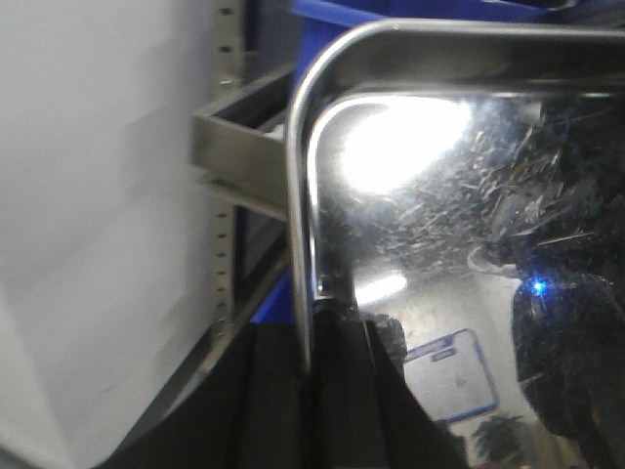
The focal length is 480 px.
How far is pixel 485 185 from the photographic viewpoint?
0.518ft

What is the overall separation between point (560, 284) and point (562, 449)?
5.4cm

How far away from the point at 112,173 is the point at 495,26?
0.565 metres

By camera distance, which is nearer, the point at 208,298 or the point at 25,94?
the point at 25,94

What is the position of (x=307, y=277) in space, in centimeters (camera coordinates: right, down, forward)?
(0.1, 1.5, 11.5)

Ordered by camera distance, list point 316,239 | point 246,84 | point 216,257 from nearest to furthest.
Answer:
point 316,239 → point 246,84 → point 216,257

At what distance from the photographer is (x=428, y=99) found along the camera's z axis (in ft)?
0.511

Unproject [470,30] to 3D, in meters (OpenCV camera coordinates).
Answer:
(0.046, -0.050, 0.133)

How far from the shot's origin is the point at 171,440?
6.9 cm

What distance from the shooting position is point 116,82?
2.099 ft

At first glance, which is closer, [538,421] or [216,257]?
[538,421]

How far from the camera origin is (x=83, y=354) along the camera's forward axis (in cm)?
78.5

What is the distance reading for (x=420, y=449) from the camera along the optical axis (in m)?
0.067

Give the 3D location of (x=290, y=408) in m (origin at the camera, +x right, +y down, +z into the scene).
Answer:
(-0.002, 0.032, 0.080)

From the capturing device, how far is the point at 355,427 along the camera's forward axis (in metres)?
0.074

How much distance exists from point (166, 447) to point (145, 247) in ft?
2.153

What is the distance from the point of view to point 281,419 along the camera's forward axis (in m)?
0.078

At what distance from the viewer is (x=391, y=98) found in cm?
15.2

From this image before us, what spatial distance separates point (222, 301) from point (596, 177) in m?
0.890

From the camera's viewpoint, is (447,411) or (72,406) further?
(72,406)

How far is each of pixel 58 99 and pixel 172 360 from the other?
680 millimetres

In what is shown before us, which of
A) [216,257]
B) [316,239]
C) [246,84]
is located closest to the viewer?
[316,239]

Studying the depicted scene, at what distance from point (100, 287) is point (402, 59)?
704mm
